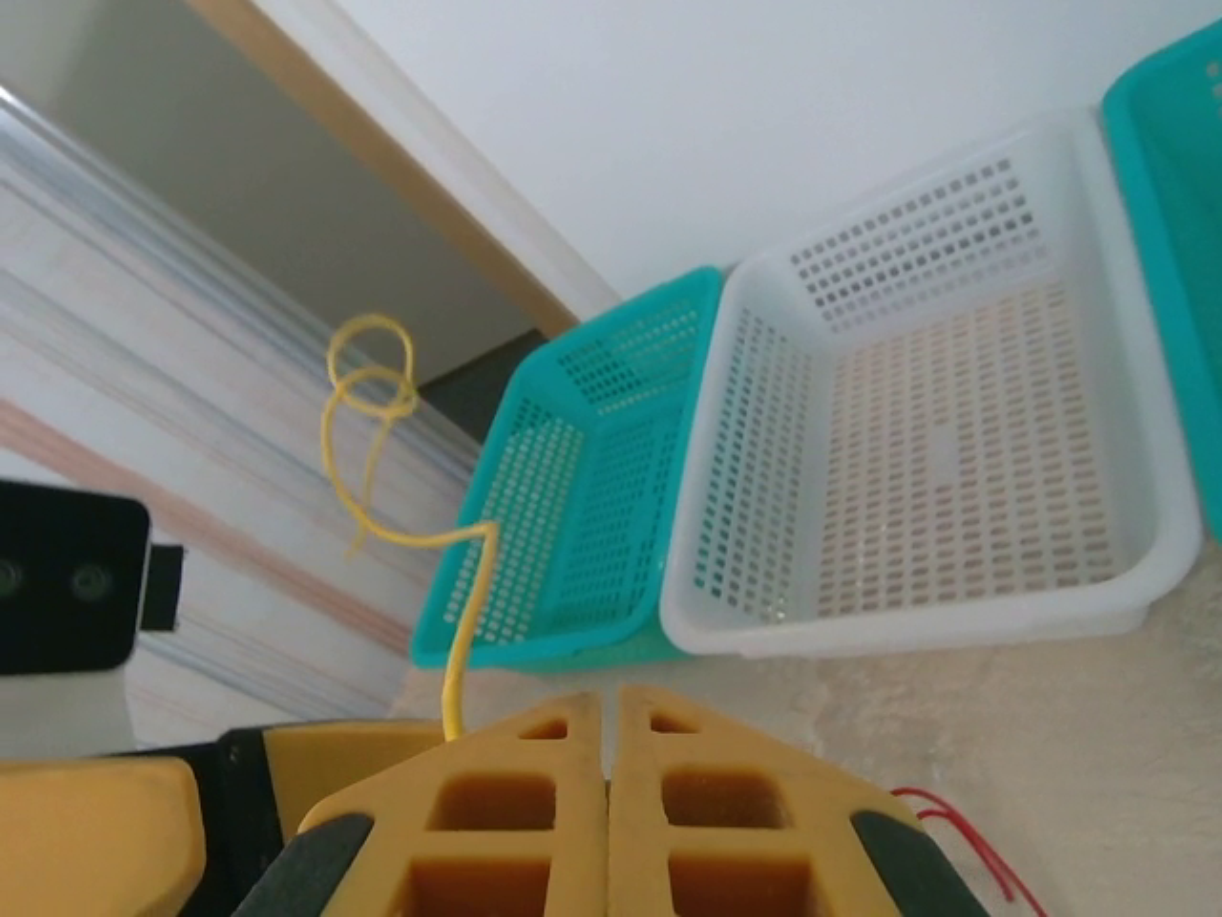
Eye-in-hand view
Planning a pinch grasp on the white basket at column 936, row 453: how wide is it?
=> 265 millimeters.
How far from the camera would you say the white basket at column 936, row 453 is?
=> 501 millimeters.
